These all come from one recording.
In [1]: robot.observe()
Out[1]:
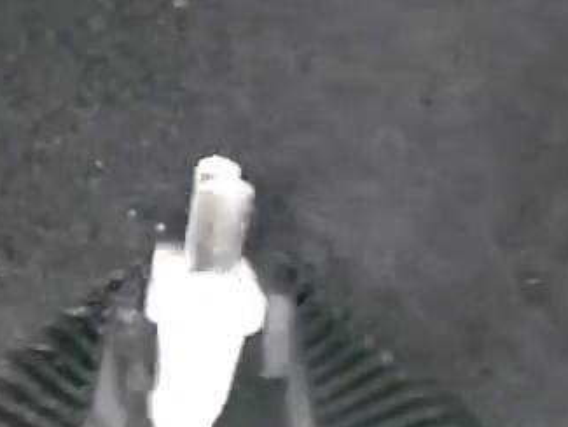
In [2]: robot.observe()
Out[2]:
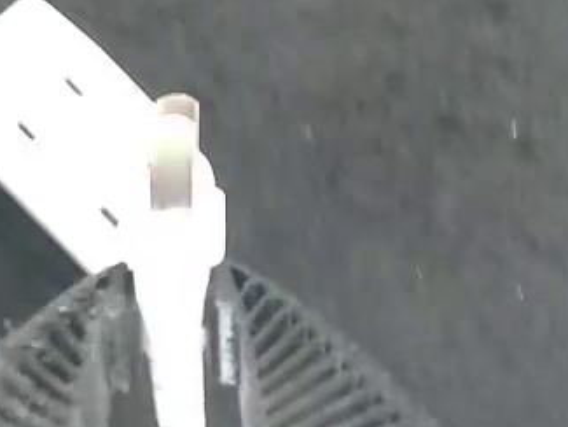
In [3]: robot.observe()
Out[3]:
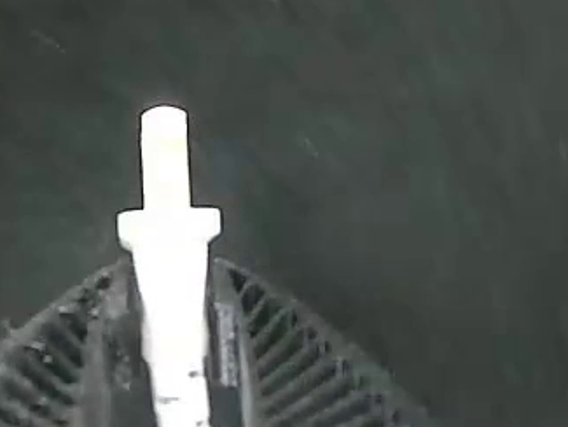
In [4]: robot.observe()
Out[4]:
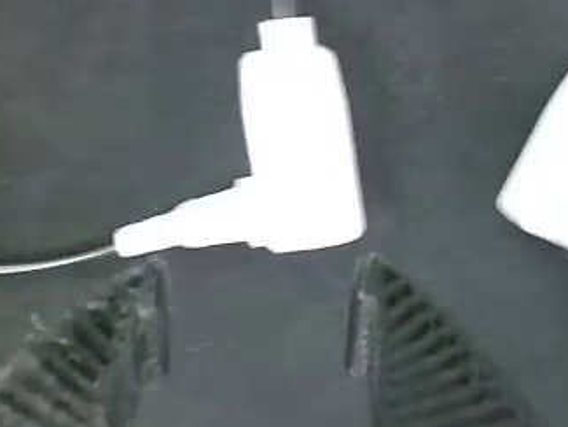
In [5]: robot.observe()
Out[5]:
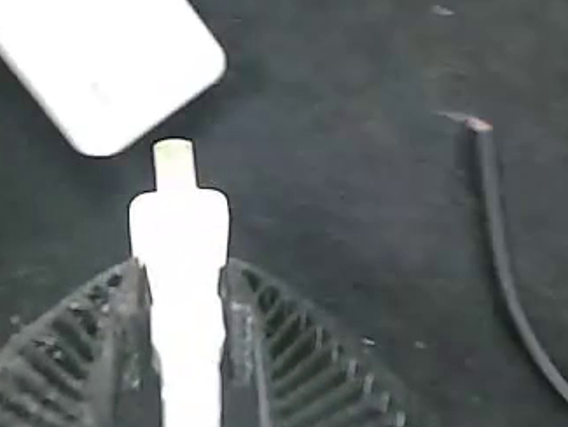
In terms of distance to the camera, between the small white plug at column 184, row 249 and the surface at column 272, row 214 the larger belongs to the surface at column 272, row 214.
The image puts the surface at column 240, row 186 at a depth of 158 mm.
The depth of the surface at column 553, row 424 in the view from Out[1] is 147 mm.
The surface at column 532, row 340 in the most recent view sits 168 mm from the camera.
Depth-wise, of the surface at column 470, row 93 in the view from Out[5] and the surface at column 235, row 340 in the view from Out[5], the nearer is the surface at column 235, row 340 in the view from Out[5].
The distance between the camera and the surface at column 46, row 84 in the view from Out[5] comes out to 133 mm.
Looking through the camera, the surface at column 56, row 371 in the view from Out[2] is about 98 mm away.
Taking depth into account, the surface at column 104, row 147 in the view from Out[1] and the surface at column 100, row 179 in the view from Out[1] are 5 mm apart.
